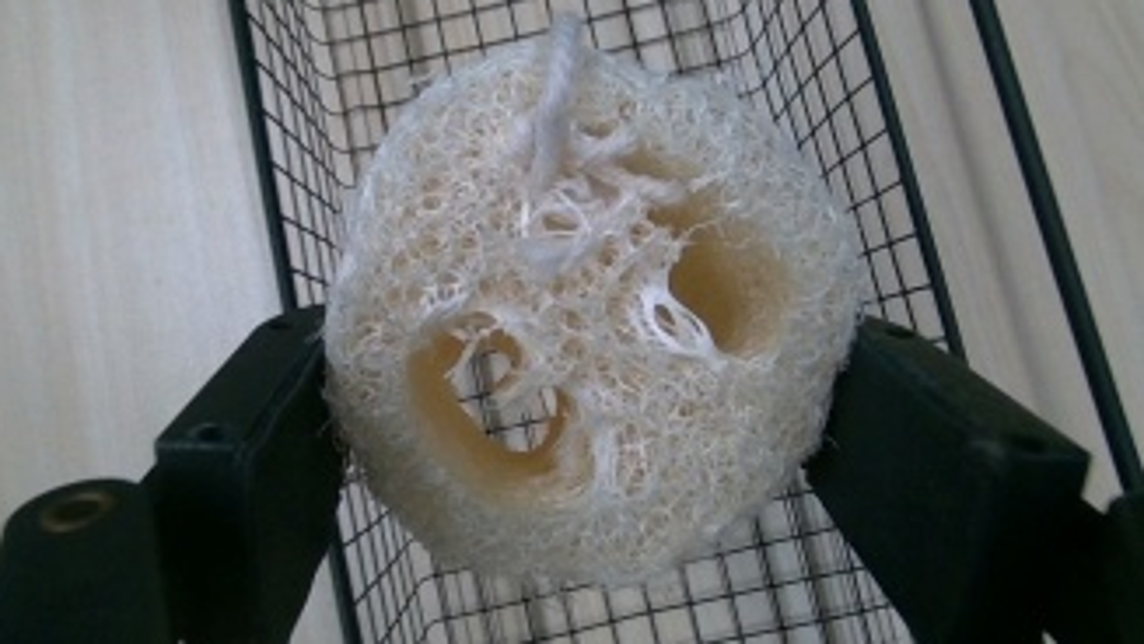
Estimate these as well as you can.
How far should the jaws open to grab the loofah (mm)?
49
